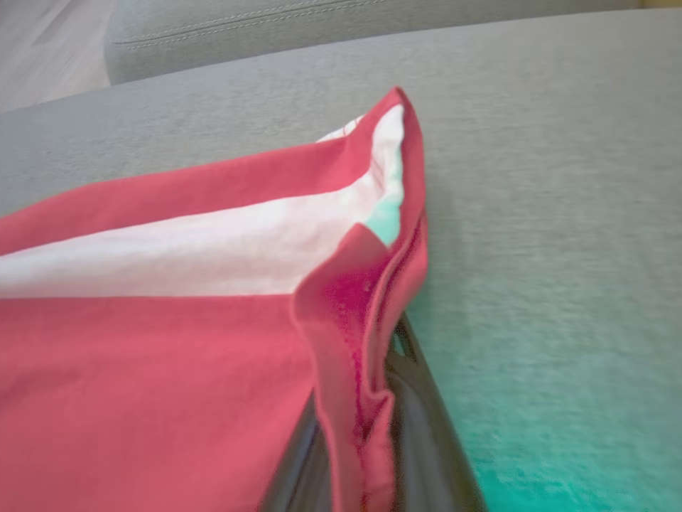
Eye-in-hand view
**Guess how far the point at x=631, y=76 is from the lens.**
In camera coordinates, the point at x=631, y=76 has a depth of 13.2 centimeters.

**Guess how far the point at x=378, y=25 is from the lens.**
In camera coordinates, the point at x=378, y=25 has a depth of 33.2 centimeters.

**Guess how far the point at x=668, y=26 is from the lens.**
In camera coordinates, the point at x=668, y=26 has a depth of 14.9 centimeters.

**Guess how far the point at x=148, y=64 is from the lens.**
In camera coordinates, the point at x=148, y=64 has a depth of 38.8 centimeters.

